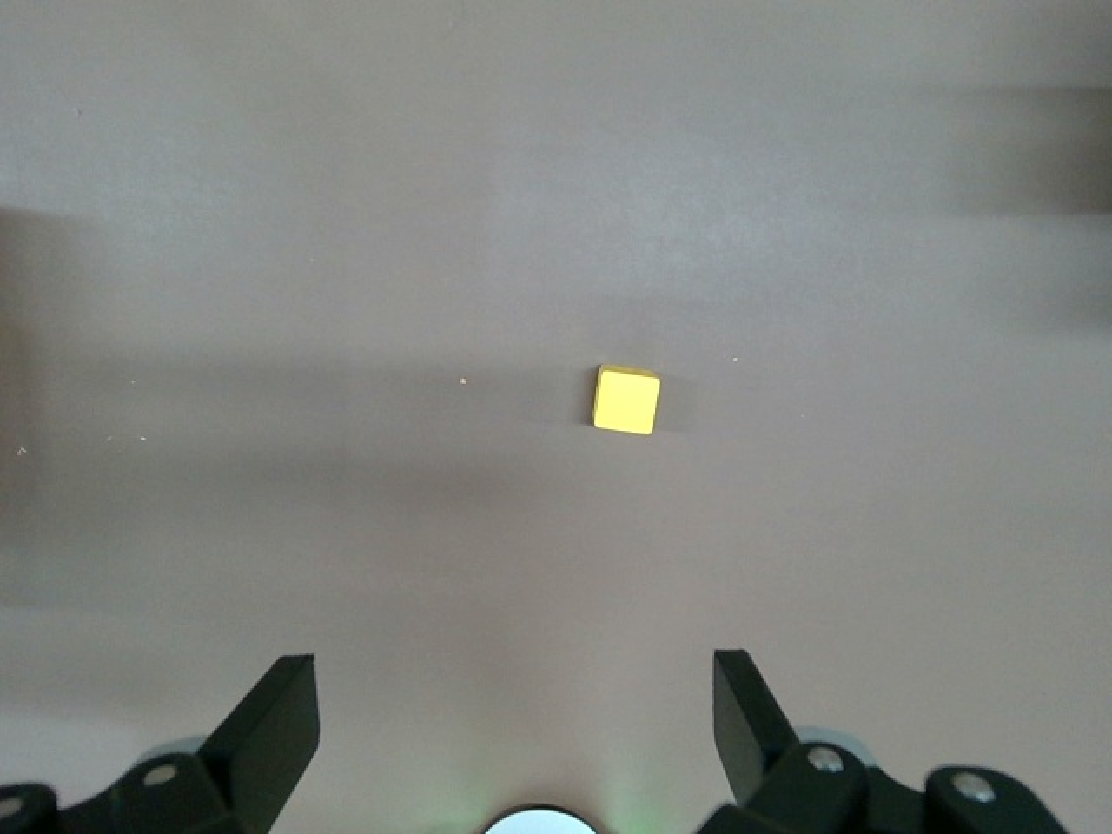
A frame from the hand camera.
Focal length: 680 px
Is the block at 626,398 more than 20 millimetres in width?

Yes

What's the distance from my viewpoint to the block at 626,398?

573 millimetres

